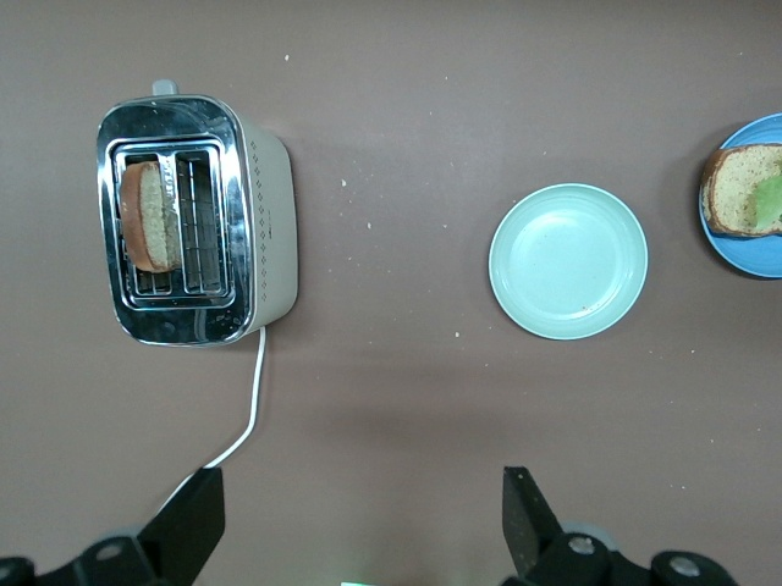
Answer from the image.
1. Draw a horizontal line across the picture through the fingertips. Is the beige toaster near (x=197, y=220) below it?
No.
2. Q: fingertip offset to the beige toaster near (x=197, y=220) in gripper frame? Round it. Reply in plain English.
In the tool frame, the beige toaster near (x=197, y=220) is offset from the fingertips by 19 centimetres left, 11 centimetres up and 33 centimetres forward.
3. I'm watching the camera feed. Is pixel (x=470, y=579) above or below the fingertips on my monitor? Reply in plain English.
Pixel (x=470, y=579) appears below the fingertips in the picture.
